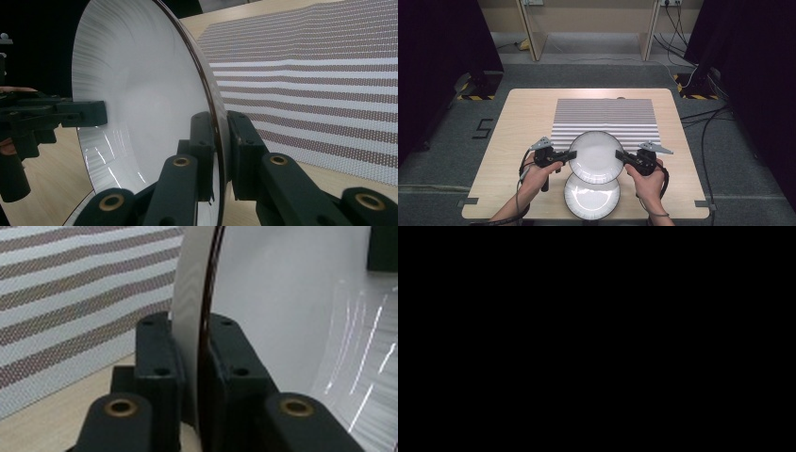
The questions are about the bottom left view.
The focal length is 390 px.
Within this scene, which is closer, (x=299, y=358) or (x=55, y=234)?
(x=299, y=358)

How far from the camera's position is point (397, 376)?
8.64 inches

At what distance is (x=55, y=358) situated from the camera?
21.2 centimetres

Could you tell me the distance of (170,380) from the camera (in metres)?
0.077

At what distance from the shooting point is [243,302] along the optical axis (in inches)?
6.12

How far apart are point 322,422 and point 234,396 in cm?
1.6

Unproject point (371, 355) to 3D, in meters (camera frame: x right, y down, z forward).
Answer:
(0.090, 0.008, 0.220)

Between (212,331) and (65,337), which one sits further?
(65,337)

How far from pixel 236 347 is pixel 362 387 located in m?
0.150

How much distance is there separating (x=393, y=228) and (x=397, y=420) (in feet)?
0.314

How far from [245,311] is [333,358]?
0.255ft

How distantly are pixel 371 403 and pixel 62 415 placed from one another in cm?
15.8

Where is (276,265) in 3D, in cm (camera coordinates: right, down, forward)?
(3.2, -3.1, 16.9)

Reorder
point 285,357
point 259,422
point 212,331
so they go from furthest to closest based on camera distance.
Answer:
1. point 285,357
2. point 212,331
3. point 259,422

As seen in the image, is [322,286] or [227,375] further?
[322,286]

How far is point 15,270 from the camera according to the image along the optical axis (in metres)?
0.240

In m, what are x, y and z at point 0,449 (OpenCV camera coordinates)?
(-0.089, 0.050, 0.169)

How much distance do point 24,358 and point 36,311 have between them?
3.6 centimetres

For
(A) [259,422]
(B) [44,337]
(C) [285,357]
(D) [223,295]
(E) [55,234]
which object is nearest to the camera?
(A) [259,422]

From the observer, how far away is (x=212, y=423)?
84 millimetres

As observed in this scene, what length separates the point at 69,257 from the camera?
270mm

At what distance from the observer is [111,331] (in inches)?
9.62

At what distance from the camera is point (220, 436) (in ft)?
0.264
